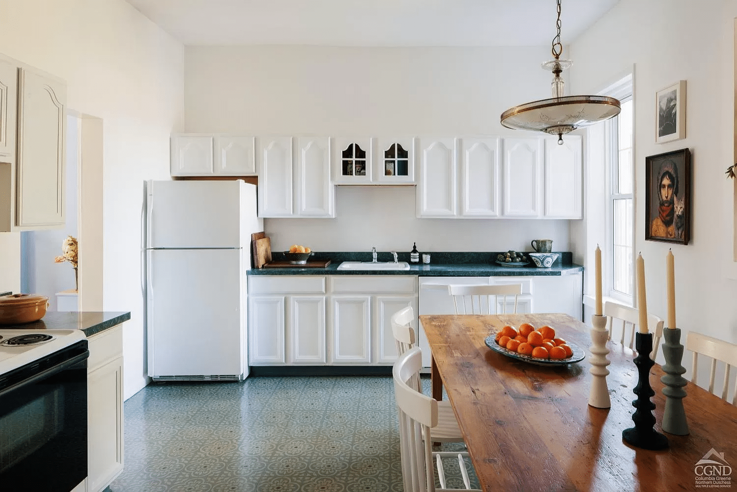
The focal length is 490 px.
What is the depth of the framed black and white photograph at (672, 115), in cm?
294.3
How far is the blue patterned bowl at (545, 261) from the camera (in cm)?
432.8
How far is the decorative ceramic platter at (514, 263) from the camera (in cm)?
445.7
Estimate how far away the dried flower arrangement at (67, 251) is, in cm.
427.7
